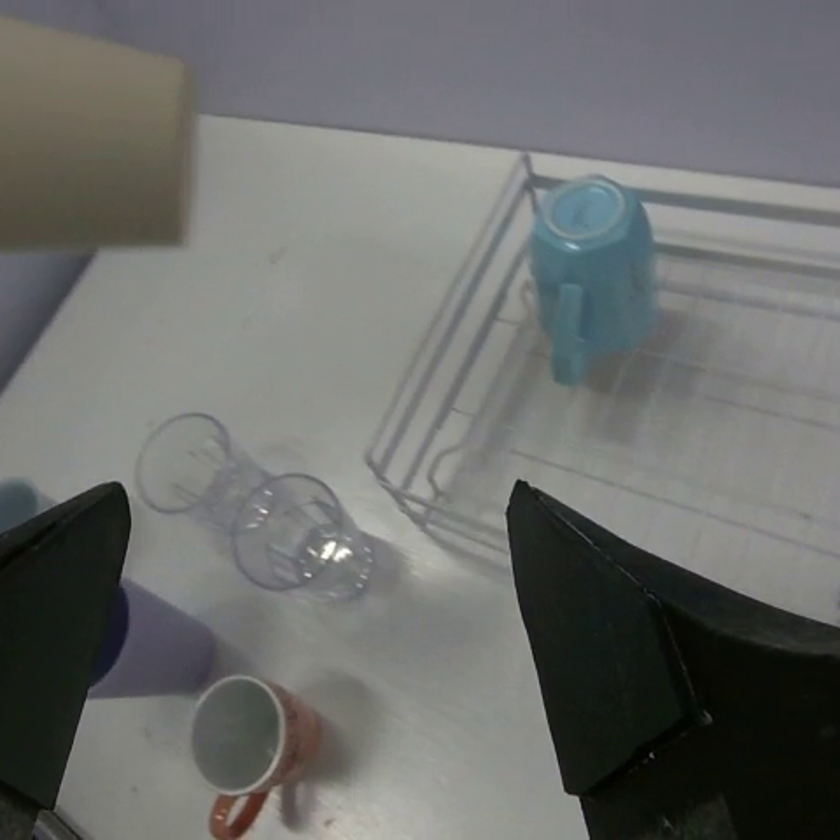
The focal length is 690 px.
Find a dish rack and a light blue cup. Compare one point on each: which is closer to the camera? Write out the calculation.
Dish rack: pixel (723, 445), depth ≈ 47.9 cm
Light blue cup: pixel (592, 237), depth ≈ 41.1 cm
Depths: 41.1 < 47.9
Closer: light blue cup
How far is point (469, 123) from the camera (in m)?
0.67
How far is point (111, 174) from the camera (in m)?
0.21
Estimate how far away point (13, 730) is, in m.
0.10
